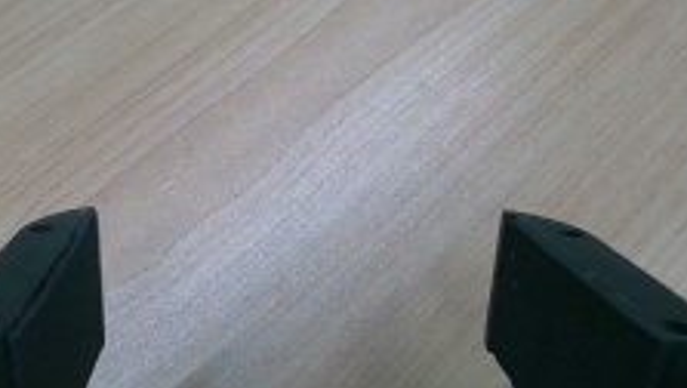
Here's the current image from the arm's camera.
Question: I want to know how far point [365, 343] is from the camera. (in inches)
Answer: 4.9 in

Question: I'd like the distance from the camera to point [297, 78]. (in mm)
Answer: 157 mm

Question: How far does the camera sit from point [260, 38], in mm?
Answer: 164 mm

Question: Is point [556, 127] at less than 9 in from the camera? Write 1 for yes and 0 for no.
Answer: 1

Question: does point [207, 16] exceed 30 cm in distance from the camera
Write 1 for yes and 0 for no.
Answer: 0

